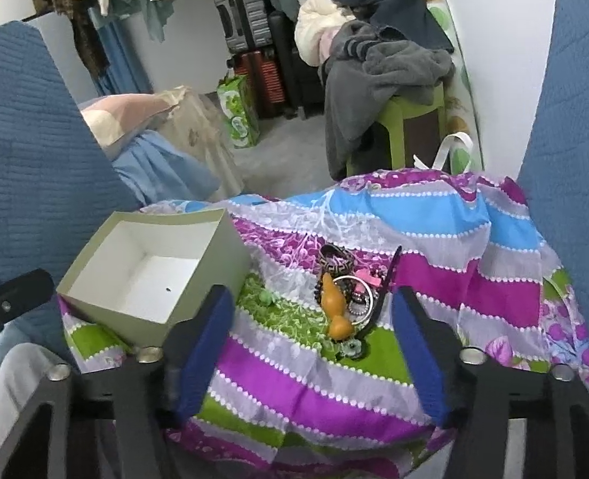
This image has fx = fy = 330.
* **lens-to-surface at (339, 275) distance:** 43.4 cm
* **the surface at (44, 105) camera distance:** 40.2 cm
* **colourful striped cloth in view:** Y
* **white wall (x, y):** (488, 10)
